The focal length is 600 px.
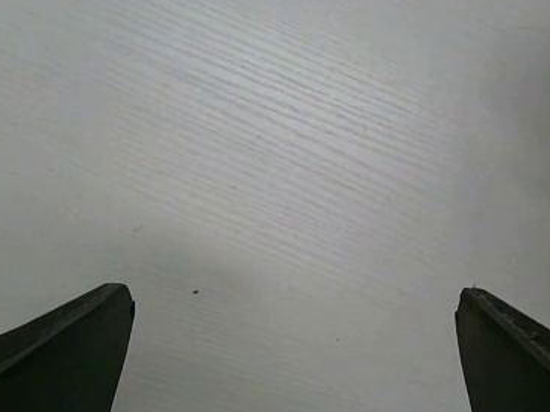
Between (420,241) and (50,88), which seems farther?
(420,241)

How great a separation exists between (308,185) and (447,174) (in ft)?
0.271

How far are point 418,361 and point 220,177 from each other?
0.151 m

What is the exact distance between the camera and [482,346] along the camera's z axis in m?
0.124

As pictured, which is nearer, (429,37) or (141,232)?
(141,232)

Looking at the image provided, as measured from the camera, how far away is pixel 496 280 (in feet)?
1.113

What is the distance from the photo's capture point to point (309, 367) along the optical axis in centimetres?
31.7

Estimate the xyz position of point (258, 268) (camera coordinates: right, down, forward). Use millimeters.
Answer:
(-8, 33, 314)

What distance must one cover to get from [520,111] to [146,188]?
0.220 metres

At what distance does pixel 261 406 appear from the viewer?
0.312 metres

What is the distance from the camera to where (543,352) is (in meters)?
0.095

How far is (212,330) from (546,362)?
23.4cm

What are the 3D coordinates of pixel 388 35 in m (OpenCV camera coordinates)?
(0.064, -0.095, 0.334)

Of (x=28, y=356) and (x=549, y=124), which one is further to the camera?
(x=549, y=124)

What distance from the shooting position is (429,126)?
1.102ft

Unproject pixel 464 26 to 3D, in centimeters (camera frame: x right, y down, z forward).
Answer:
(11.0, -10.4, 34.3)

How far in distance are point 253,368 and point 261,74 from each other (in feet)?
0.510

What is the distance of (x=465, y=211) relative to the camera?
13.30 inches

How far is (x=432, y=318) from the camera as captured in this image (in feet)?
1.086

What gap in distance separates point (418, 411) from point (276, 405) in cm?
8.3

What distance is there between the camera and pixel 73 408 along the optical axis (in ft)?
0.386

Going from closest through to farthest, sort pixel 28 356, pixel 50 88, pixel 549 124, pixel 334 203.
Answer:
pixel 28 356, pixel 50 88, pixel 334 203, pixel 549 124

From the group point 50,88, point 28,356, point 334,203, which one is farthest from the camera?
point 334,203
